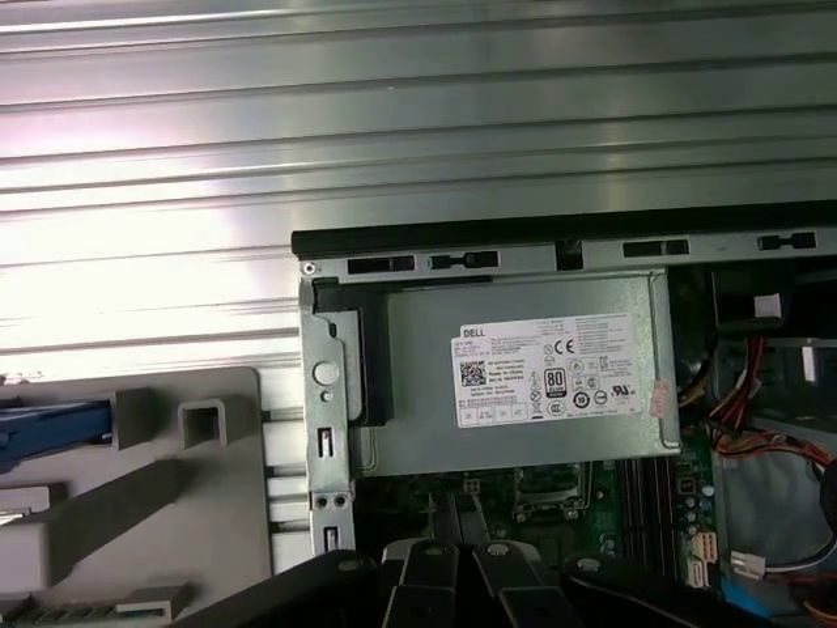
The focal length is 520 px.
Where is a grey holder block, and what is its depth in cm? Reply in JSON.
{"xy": [222, 419], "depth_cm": 32.6}
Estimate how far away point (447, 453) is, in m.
0.215
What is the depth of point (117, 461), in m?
0.360
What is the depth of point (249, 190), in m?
0.379
